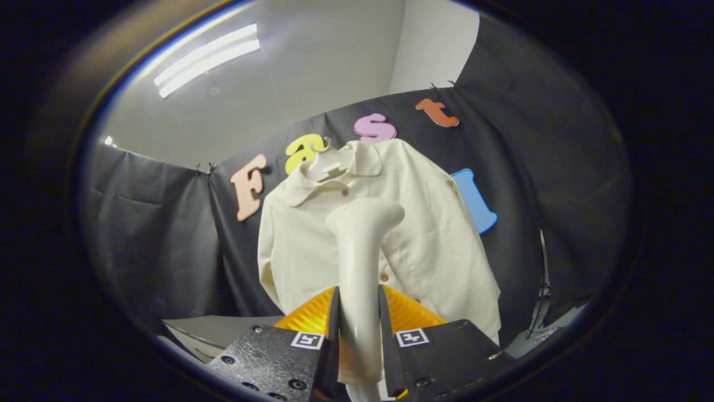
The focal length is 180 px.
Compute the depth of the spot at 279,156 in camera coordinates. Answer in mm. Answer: The depth is 826mm.
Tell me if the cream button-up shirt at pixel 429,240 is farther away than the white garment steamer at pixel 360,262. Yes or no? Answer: yes
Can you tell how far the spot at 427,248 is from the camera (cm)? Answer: I'd estimate 30.0cm.
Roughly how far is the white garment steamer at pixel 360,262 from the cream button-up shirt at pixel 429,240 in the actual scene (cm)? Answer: About 20.8cm, straight-line.
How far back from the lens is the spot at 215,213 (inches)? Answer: The depth is 29.5in.
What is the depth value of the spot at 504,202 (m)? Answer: 0.593m from the camera.
